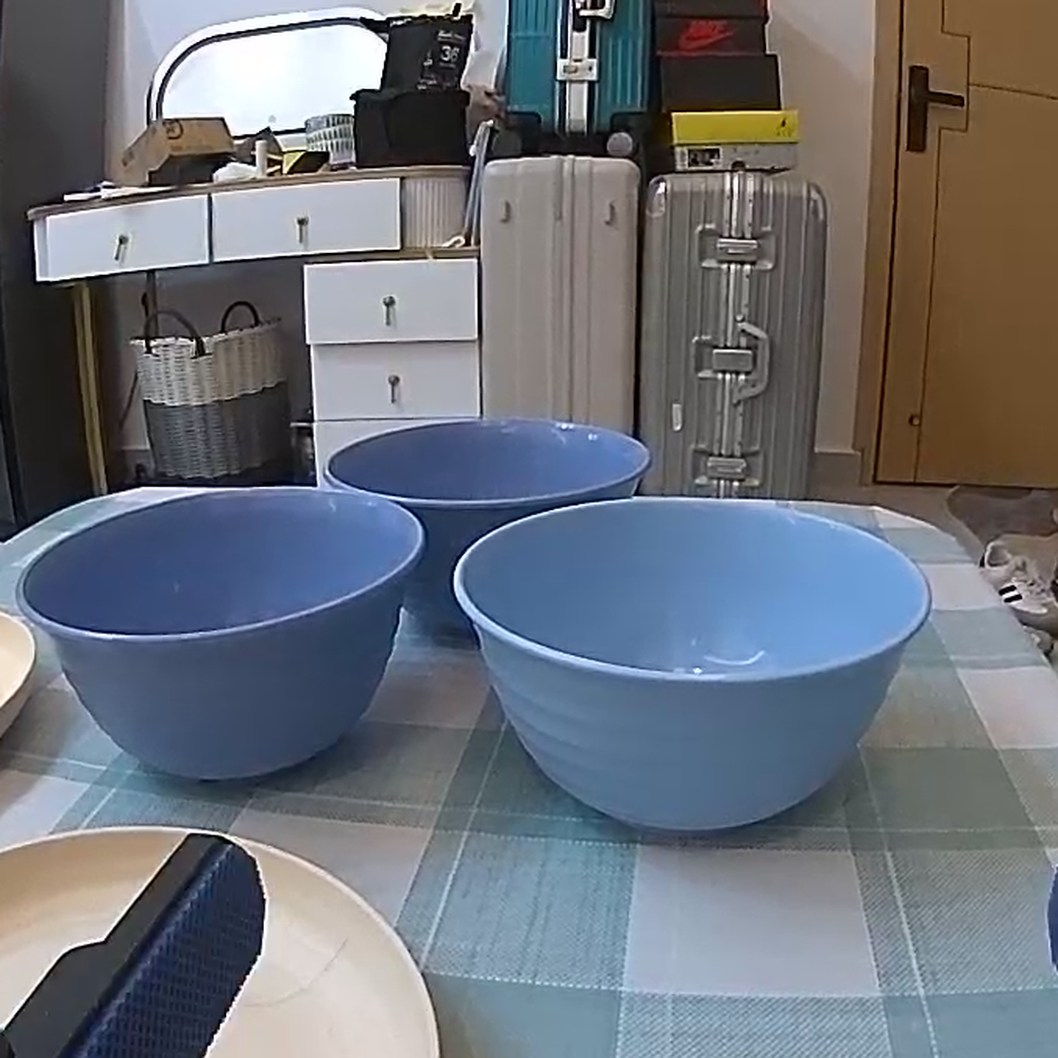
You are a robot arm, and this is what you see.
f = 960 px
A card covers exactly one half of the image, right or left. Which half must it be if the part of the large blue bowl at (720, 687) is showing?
left
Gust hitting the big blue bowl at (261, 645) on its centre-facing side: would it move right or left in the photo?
left
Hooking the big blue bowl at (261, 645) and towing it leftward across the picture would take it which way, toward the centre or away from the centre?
away from the centre
